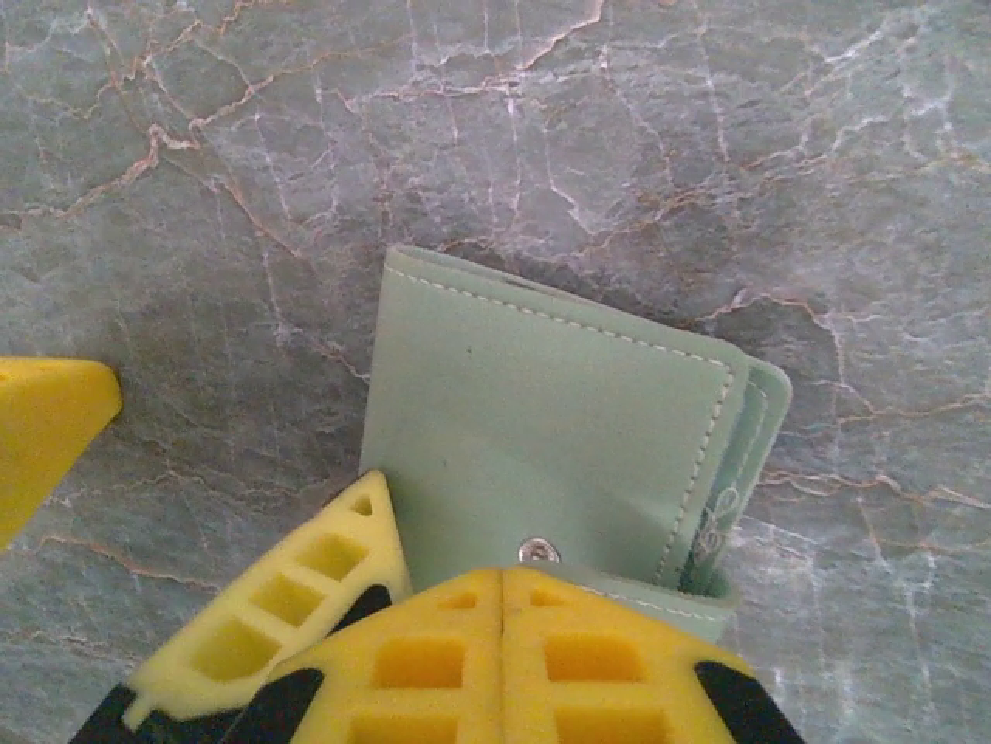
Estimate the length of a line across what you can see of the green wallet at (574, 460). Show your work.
Actual size ≈ 7.7 cm
Opposite edges: (369, 406), (743, 505)
Apparent size = √((743 − 369)² + (505 − 406)²) = 387 px
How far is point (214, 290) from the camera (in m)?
0.149
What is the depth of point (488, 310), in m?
0.108
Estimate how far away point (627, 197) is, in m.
0.114
